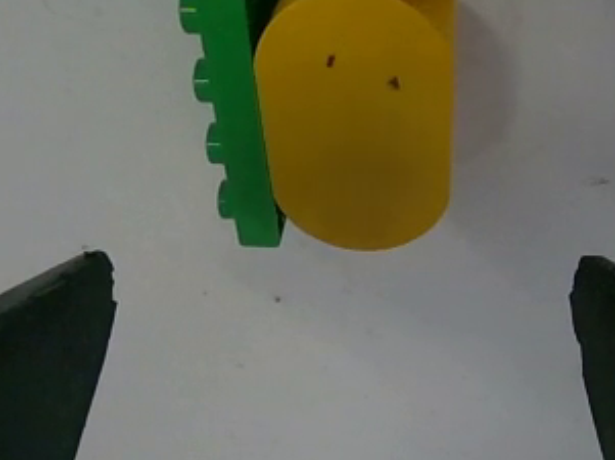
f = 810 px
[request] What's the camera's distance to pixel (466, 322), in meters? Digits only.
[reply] 0.241
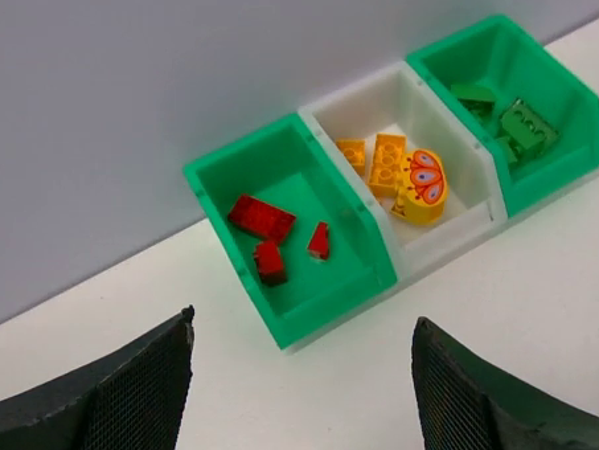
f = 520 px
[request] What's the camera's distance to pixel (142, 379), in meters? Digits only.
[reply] 0.108
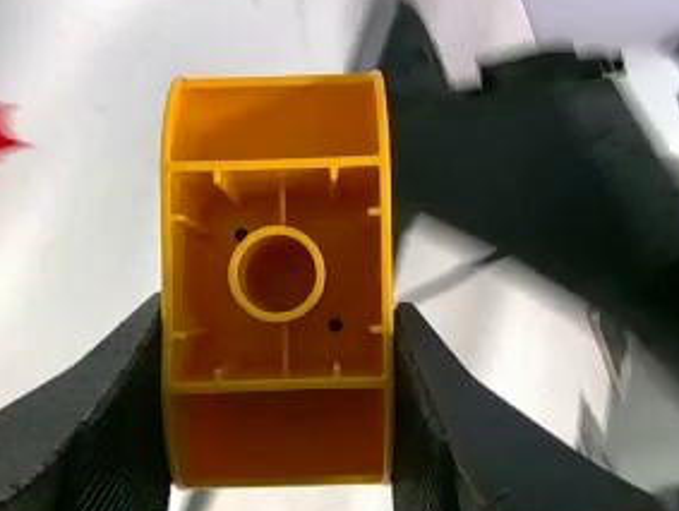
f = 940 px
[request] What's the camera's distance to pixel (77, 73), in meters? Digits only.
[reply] 0.364
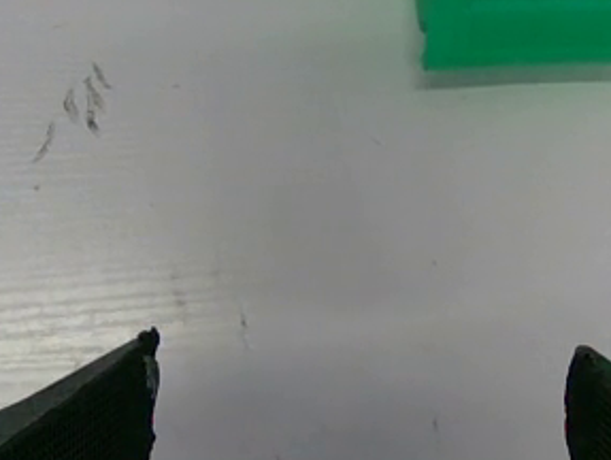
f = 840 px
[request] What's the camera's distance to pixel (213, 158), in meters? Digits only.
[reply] 0.333
